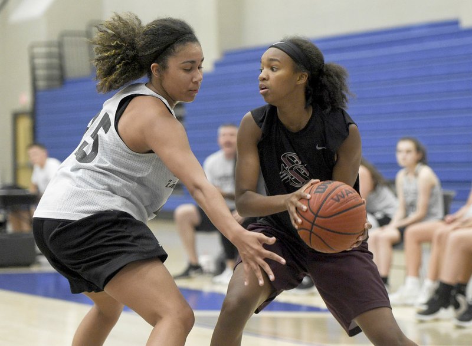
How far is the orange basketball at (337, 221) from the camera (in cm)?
483.5
